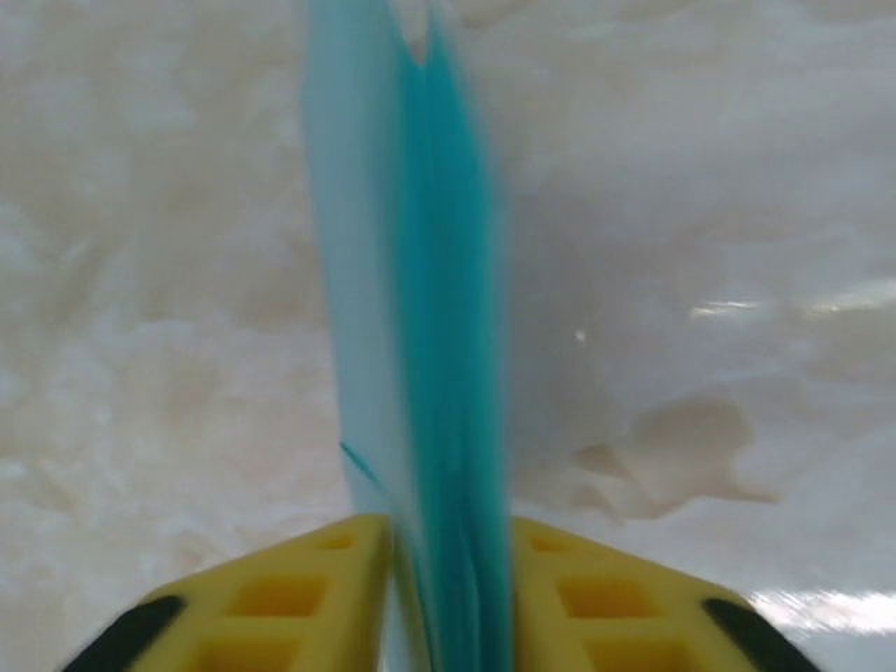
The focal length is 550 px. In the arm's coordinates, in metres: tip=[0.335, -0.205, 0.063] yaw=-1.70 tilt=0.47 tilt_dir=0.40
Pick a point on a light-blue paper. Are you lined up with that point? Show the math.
Light-blue paper: at (420, 282)
Going straight down, the gripper lands at: (493, 462)
Error right in the picture ≈ -0.019 m
Error up in the picture ≈ 0.048 m
Picture right, in the arm's axes = (cos(yaw), sin(yaw)) = (cos(-1.70), sin(-1.70)) = (-0.129, -0.992)
Picture up, in the arm's axes = (-sin(yaw), cos(yaw)) = (0.992, -0.129)
Move = error right × picture right + error up × picture up = -0.019 × (-0.129, -0.992) + 0.048 × (0.992, -0.129) = (0.050, 0.013) m
New position = tip + move = (0.335, -0.205) + (0.050, 0.013) = (0.385, -0.192) m
Distance to move = √(0.050² + 0.013²) = 0.052 m
Lined up (within 0.02 m)? 0.052 ≥ 0.02, so no
